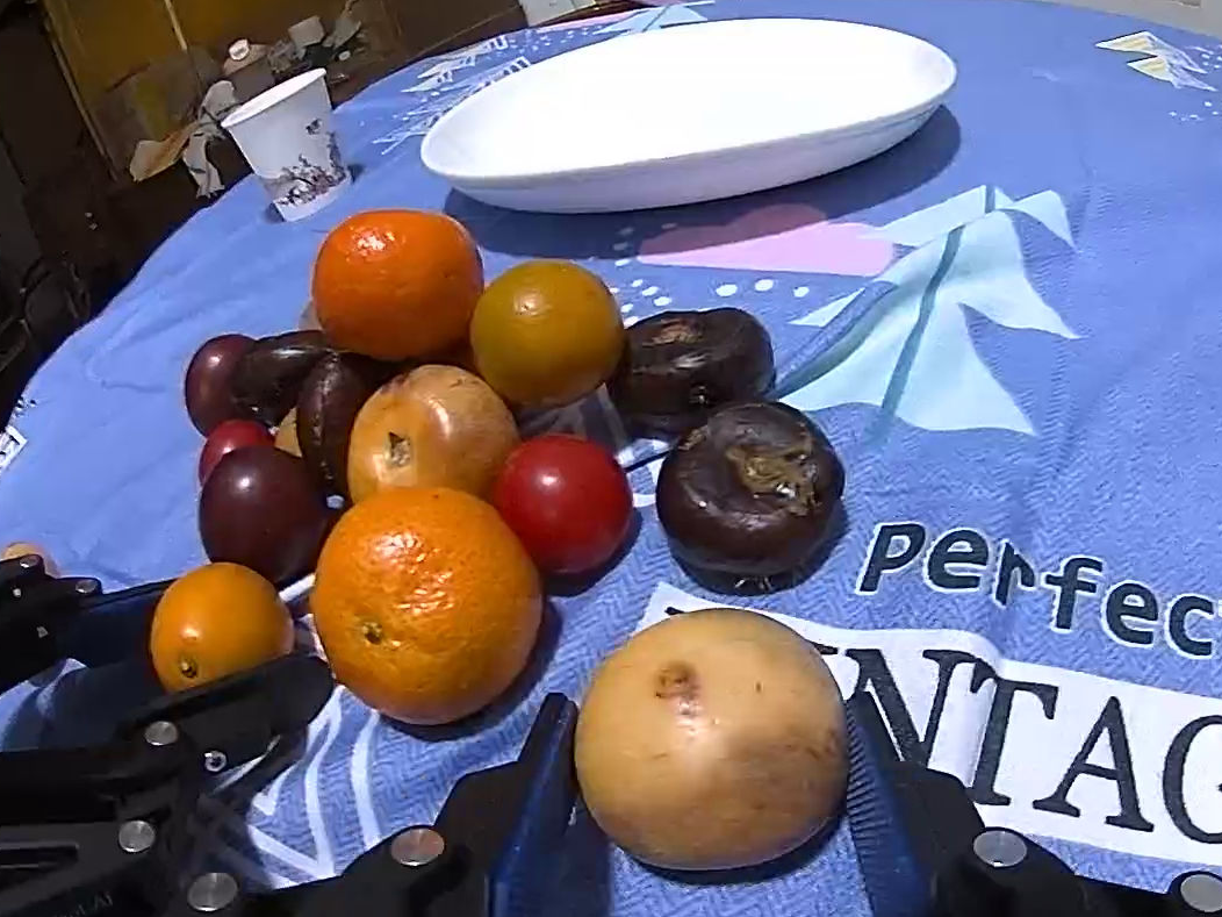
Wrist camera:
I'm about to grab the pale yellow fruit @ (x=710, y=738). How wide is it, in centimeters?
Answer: 4.2
